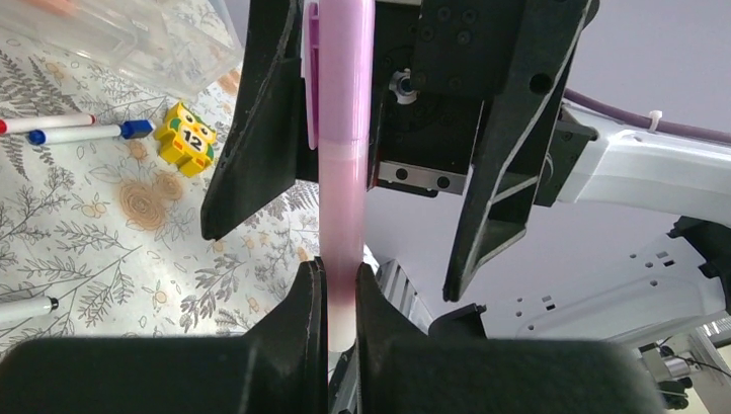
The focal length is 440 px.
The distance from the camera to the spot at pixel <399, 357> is 1.4in.
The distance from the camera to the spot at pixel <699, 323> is 15.2in.
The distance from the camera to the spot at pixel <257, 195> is 6.8in.
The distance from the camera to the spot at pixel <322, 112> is 4.5in.
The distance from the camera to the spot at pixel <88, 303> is 10.1in.
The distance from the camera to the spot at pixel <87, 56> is 14.1in.
